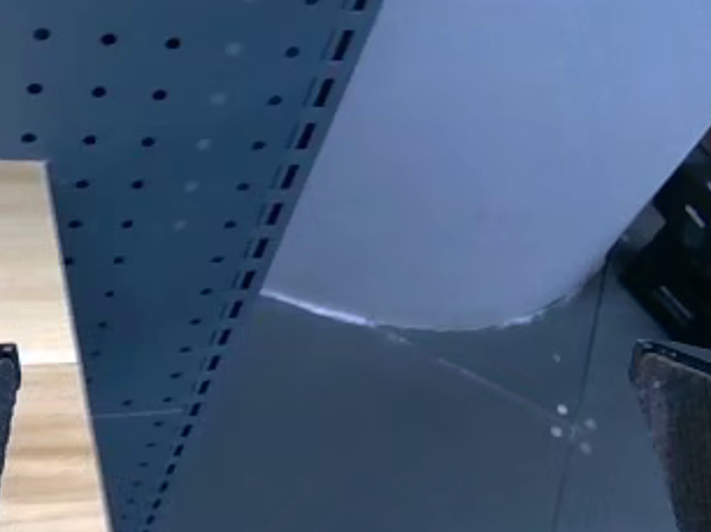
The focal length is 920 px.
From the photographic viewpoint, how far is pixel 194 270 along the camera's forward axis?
510mm

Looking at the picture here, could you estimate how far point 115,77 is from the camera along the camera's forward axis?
1.206 feet

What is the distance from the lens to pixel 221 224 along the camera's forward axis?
482 mm

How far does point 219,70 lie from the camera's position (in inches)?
15.32

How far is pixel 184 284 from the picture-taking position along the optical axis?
1.700 ft

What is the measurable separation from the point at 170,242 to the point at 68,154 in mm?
99

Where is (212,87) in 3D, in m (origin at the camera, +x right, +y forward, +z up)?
(-0.062, 0.395, 0.077)

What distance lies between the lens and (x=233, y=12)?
36.6 centimetres

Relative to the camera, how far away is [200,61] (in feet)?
1.249

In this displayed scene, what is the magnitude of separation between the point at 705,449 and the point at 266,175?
0.381 meters

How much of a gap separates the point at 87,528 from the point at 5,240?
0.441ft

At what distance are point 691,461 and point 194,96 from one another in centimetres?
32.9

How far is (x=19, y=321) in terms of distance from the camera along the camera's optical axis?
318mm

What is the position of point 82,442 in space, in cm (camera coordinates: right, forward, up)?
(-8.9, 28.9, -5.8)

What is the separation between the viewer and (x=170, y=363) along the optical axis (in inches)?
23.21

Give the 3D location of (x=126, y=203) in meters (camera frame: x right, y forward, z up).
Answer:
(-0.111, 0.437, 0.031)
